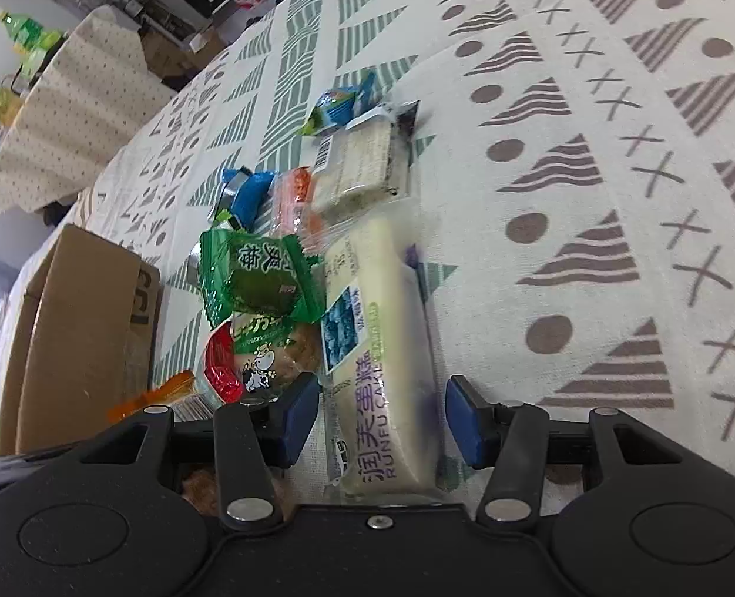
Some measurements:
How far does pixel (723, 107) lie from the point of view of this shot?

around 0.12 meters

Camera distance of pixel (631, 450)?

around 0.08 meters

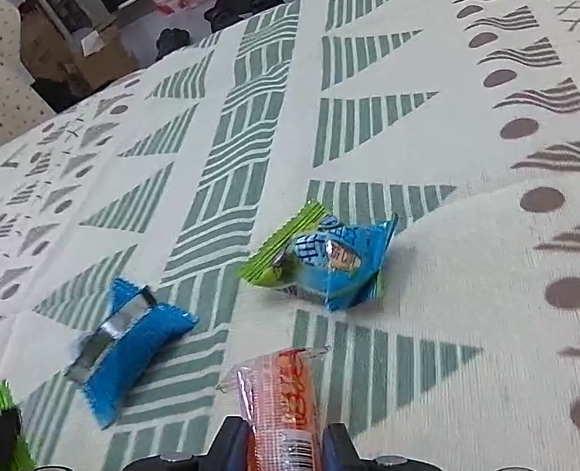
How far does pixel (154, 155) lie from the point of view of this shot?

around 0.40 meters

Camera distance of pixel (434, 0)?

around 0.37 meters

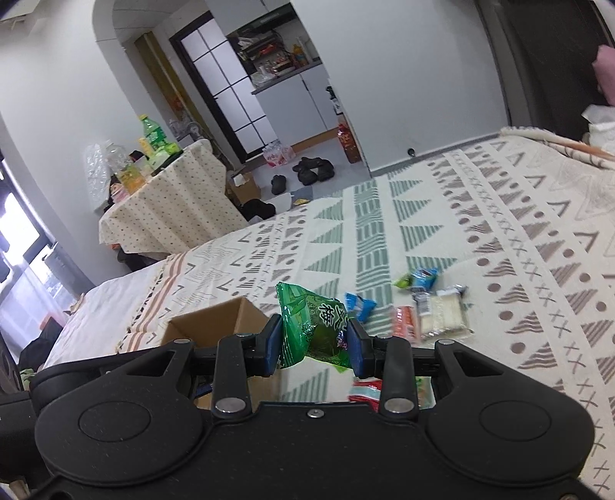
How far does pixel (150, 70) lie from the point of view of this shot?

around 2.43 meters

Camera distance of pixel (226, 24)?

around 1.98 meters

